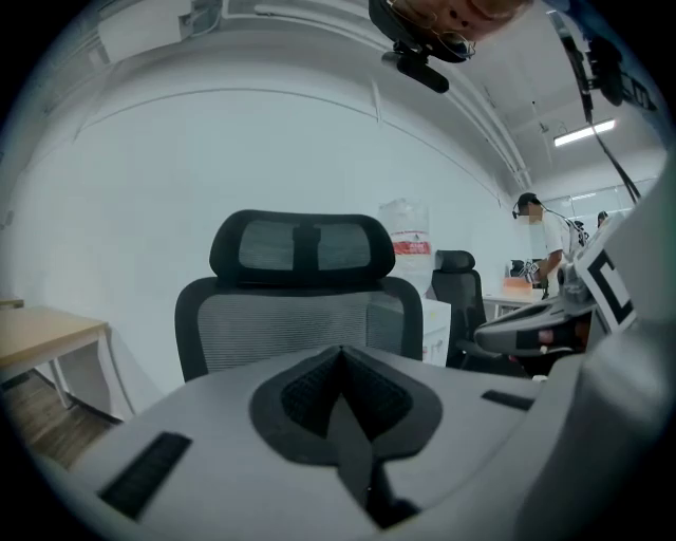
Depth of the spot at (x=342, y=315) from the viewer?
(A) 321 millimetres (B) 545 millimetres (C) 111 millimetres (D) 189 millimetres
(A)

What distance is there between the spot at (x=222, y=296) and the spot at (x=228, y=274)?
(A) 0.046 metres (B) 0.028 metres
(A)

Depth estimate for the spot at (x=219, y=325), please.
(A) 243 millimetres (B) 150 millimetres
(A)

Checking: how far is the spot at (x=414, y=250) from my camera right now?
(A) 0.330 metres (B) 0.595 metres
(B)

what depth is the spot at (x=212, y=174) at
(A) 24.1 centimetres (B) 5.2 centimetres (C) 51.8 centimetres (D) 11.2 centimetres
(C)

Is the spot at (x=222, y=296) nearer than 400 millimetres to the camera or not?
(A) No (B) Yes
(B)

